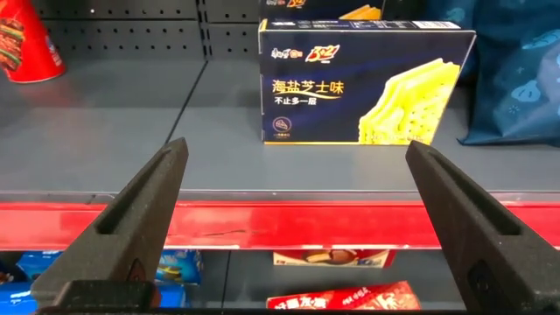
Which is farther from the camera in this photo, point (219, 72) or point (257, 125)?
point (219, 72)

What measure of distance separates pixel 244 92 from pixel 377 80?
0.621ft

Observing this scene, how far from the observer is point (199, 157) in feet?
0.879

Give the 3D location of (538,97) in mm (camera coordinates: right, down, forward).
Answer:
(224, -52, 244)

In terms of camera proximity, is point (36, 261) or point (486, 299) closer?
point (486, 299)

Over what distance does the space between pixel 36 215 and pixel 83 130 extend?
0.359ft

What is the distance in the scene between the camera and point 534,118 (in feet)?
0.807

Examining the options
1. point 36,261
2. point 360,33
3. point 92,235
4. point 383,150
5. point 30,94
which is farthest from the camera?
point 36,261

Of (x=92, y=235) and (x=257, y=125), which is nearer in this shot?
(x=92, y=235)

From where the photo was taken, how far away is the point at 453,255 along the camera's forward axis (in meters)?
0.090

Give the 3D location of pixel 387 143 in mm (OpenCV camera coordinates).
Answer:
(106, -13, 279)

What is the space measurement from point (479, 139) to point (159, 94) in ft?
1.207

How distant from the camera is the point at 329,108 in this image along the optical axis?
25.6 cm

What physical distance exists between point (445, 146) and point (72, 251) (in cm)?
29.8

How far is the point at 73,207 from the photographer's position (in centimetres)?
22.4

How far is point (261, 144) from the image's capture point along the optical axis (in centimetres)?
28.3

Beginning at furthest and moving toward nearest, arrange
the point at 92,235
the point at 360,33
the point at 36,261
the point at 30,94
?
the point at 36,261
the point at 30,94
the point at 360,33
the point at 92,235

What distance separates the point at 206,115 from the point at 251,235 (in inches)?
6.29

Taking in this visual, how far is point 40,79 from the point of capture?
0.396 meters

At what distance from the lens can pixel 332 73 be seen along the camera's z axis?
0.766ft

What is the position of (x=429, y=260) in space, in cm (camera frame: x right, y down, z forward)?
(35.0, 24.0, 65.9)

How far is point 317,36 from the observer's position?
0.214 m

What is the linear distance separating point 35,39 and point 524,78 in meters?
0.567
